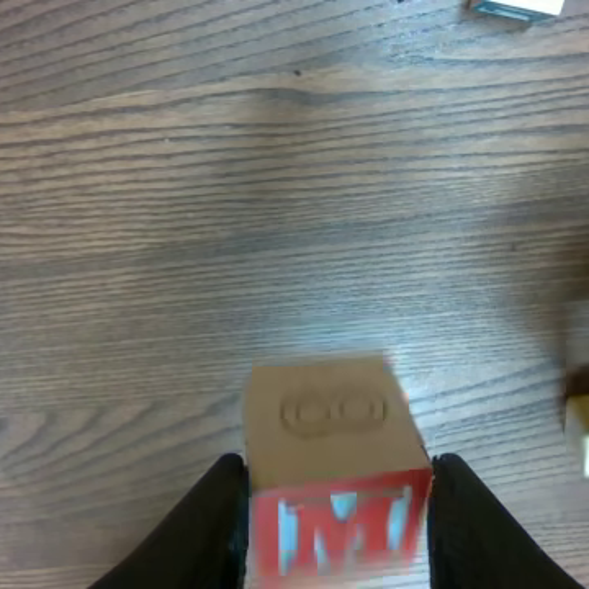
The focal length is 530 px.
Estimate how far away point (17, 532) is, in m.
0.347
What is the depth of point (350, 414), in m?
0.104
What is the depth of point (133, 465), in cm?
32.4
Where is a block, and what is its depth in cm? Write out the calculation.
Location: (339, 465)
Edges: (251, 477), (429, 462)
Span in the image = sqrt((429 - 251)**2 + (477 - 462)**2) = 179 px
Real span ~ 3.0 cm
Depth = focal length * real span / span in the image = 530 * 3.0 / 179 = 8.9 cm
